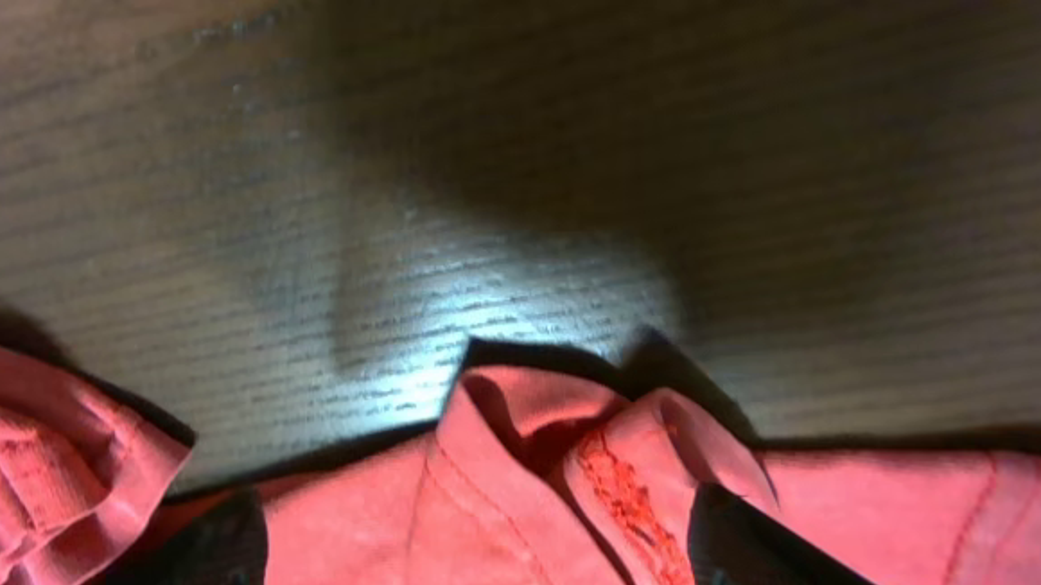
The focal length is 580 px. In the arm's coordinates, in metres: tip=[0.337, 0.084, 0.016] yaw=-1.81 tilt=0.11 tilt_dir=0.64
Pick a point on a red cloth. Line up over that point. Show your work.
Red cloth: pixel (42, 469)
Going straight down, the gripper lands at: (481, 466)
Error right in the picture ≈ -0.090 m
Error up in the picture ≈ -0.005 m
Picture right, in the arm's axes = (cos(yaw), sin(yaw)) = (cos(-1.81), sin(-1.81)) = (-0.237, -0.972)
Picture up, in the arm's axes = (-sin(yaw), cos(yaw)) = (0.972, -0.237)
Move = error right * picture right + error up * picture up = -0.090 * (-0.237, -0.972) + (-0.005) * (0.972, -0.237) = (0.016, 0.089) m
Goal = tip + move = (0.337, 0.084) + (0.016, 0.089) = (0.353, 0.173) m
Length of the move = sqrt(0.016^2 + 0.089^2) = 0.090 m
Already lined up (within 0.02 m)? 0.090 >= 0.02, so no
